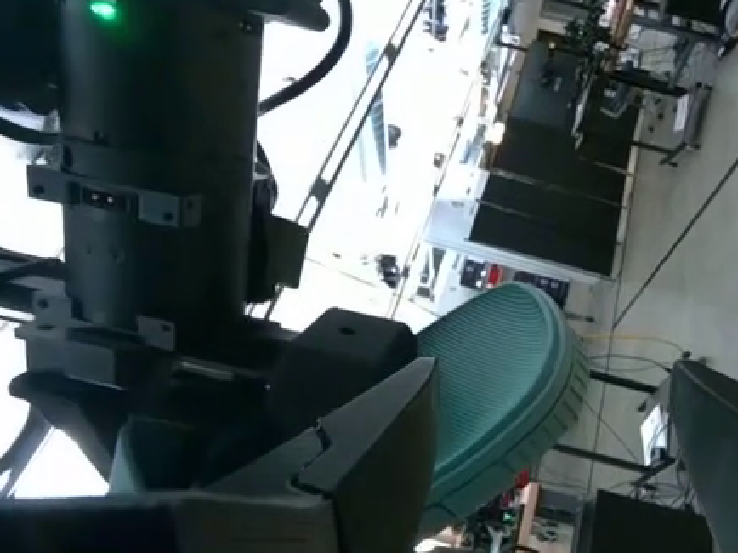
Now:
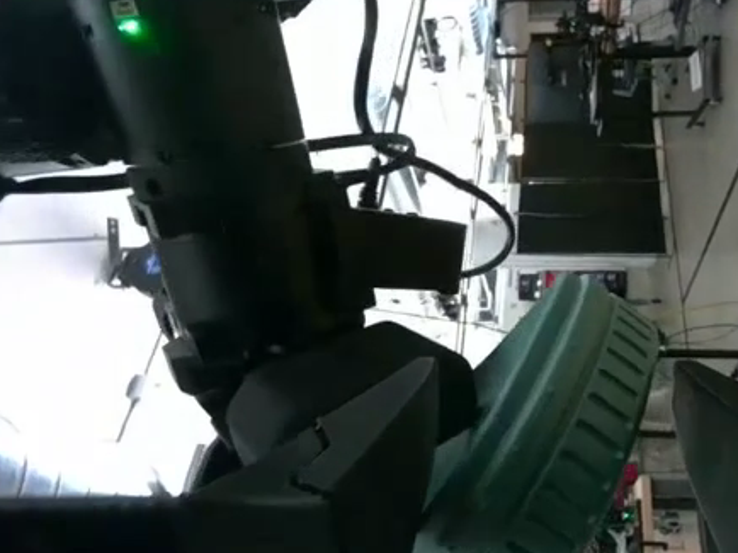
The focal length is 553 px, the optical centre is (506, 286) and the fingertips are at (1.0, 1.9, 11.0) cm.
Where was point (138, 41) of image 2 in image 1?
[109, 26]
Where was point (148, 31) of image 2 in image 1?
[122, 20]
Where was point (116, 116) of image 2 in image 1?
[65, 83]
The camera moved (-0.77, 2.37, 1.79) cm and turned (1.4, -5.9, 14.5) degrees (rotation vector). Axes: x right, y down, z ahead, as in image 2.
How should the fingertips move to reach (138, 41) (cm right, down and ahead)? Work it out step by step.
In image 1: (109, 26)
Lens distortion: small
With the camera's turn undone = (109, 26) rotated by (-1.4, 5.9, -14.5) degrees = (147, 151)
Disparity in y = 151 - 41 = 110 px
Pixels from centre = 151 - 286 = -135 px
Depth = (focal length * move down - pixels from centre * move ahead) / disparity = (553 * 2.37 - (-135) * 1.79) / 110 = (1310.61 - (-241.65)) / 110 = 1552.26 / 110 = 14.1 cm
Right of the camera = (x - centre x) * depth / focal length = (138 - 506) * 14.1 / 553 = -9.4 cm
Down from the camera = (y - centre y) * depth / focal length = (41 - 286) * 14.1 / 553 = -6.2 cm
Offset = (right, down, depth) - fingertips = (-9.4, -6.2, 14.1) - (1.0, 1.9, 11.0) = (-10.4, -8.1, 3.1) cm
If I closed now, would that point be between the fingertips? no
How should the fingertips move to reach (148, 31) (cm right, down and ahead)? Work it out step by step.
In image 1: (122, 20)
Lens distortion: small
With the camera's turn undone = (122, 20) rotated by (-1.4, 5.9, -14.5) degrees = (156, 143)
Disparity in y = 143 - 31 = 112 px
Pixels from centre = 143 - 286 = -143 px
Depth = (focal length * move down - pixels from centre * move ahead) / disparity = (553 * 2.37 - (-143) * 1.79) / 112 = (1310.61 - (-255.97)) / 112 = 1566.58 / 112 = 14.0 cm
Right of the camera = (x - centre x) * depth / focal length = (148 - 506) * 14.0 / 553 = -9.1 cm
Down from the camera = (y - centre y) * depth / focal length = (31 - 286) * 14.0 / 553 = -6.5 cm
Offset = (right, down, depth) - fingertips = (-9.1, -6.5, 14.0) - (1.0, 1.9, 11.0) = (-10.1, -8.4, 3.0) cm
If I closed now, would that point be between the fingertips? no
